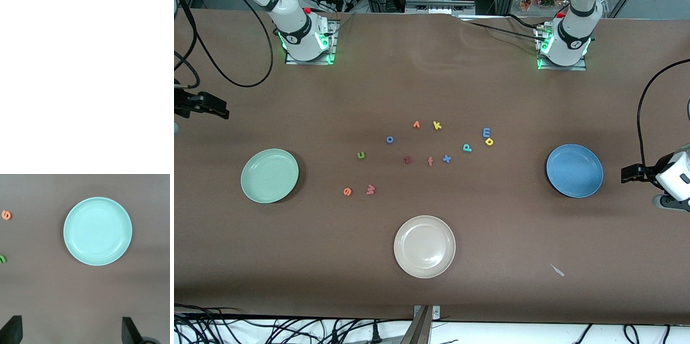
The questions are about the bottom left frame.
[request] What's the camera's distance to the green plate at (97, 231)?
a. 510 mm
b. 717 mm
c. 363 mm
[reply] a
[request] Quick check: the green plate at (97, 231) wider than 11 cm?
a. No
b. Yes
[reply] b
